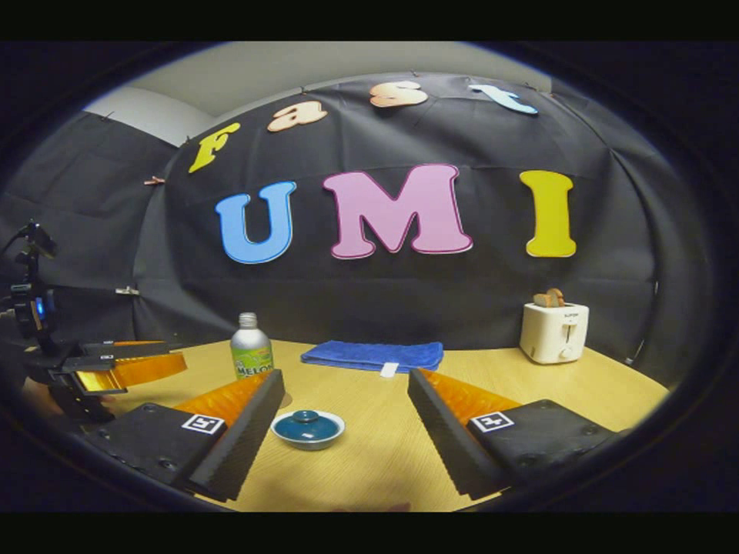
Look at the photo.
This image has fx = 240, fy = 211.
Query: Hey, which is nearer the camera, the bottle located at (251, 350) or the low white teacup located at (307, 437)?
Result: The low white teacup.
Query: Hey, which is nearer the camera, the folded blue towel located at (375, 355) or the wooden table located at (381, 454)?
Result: The wooden table.
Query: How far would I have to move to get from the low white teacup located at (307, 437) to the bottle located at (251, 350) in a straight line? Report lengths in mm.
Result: About 155 mm.
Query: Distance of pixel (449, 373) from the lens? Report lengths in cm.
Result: About 43.6 cm.
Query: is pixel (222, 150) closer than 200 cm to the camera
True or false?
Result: True.
